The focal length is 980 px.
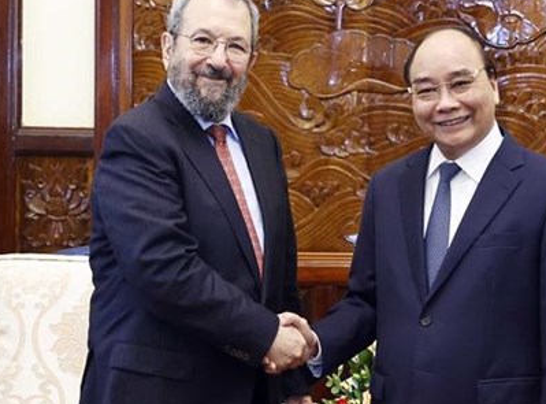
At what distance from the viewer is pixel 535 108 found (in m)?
3.17

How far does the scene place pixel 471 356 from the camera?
5.68 feet

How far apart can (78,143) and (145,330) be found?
1.58 m

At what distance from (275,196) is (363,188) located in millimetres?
1208

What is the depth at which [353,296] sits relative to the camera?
208cm

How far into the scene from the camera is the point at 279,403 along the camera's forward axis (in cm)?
199

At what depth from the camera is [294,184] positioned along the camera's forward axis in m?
3.22

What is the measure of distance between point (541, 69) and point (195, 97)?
159 centimetres

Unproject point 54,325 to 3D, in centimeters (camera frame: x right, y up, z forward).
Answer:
(-56, -31, 252)

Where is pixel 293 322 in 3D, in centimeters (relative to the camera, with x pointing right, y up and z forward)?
(4, -24, 194)

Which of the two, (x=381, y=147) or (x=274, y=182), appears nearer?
(x=274, y=182)

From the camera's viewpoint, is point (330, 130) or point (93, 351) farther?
point (330, 130)

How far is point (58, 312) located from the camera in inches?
99.6

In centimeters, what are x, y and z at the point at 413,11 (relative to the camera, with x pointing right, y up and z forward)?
(46, 61, 317)

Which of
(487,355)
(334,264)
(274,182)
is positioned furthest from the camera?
(334,264)

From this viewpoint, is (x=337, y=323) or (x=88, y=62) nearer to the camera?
(x=337, y=323)

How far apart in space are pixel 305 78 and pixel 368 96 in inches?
8.3

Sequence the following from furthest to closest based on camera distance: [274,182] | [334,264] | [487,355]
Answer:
[334,264], [274,182], [487,355]

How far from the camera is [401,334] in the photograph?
182cm

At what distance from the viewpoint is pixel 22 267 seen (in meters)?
2.56

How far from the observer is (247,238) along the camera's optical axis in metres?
1.92

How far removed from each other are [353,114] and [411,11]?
38cm

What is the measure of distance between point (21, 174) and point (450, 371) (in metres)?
2.01
